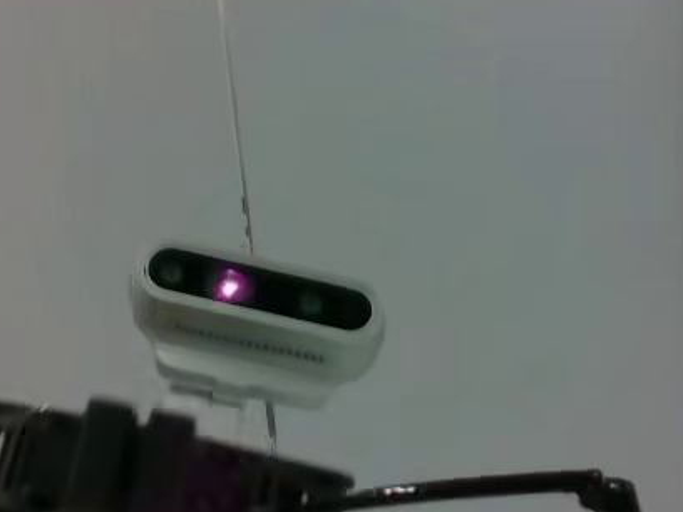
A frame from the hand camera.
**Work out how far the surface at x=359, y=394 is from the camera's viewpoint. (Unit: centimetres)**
Roughly 79.7 cm

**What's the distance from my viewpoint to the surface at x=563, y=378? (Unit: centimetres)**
Roughly 82.2 cm

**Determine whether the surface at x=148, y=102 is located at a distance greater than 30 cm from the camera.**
Yes

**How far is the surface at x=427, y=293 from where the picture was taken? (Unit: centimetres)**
Roughly 80.0 cm

